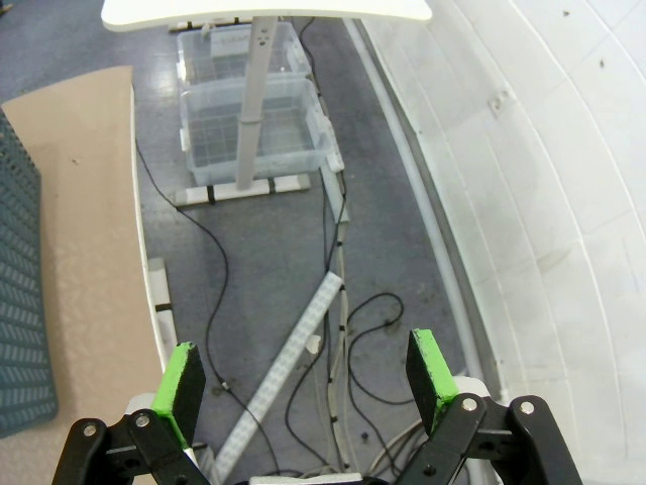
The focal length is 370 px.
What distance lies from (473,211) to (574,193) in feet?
1.530

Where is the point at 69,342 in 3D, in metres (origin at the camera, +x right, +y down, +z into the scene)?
(-0.245, 0.086, 0.287)

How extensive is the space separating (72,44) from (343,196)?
1623 millimetres

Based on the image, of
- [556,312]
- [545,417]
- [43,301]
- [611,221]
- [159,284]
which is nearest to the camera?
[545,417]

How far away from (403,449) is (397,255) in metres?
0.726

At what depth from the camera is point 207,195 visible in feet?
4.193

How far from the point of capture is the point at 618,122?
2.105ft

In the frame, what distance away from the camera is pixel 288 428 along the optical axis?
3.627ft

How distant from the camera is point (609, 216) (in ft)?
2.428

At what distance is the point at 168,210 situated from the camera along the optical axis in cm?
123.8

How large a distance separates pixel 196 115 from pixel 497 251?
1.252m

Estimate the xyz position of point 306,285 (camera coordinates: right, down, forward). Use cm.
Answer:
(-5.9, 11.3, 127.4)

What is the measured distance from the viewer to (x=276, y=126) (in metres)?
1.457

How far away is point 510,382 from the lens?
1.209 meters

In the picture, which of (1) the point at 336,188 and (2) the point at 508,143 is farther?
(1) the point at 336,188

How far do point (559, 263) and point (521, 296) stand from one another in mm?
217

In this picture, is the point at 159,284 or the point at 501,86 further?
the point at 159,284

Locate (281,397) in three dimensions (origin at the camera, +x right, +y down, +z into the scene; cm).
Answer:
(-13.8, 47.3, 113.4)

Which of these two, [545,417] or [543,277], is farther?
[543,277]

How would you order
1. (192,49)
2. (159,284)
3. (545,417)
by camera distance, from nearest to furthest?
(545,417), (159,284), (192,49)

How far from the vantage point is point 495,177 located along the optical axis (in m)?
1.138

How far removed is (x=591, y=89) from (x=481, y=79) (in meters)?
0.442

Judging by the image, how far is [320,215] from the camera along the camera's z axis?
136.6cm
